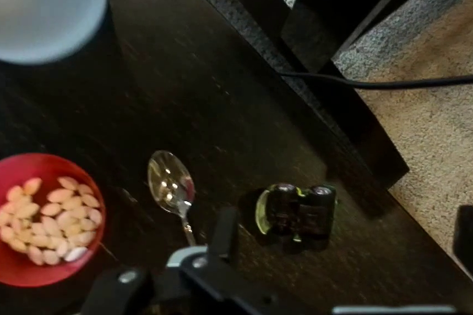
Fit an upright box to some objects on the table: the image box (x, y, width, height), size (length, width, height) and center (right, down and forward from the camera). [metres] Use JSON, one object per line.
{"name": "silver spoon", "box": [148, 151, 49, 95], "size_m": [0.099, 0.041, 0.023], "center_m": [-0.061, 0.042, 0.429]}

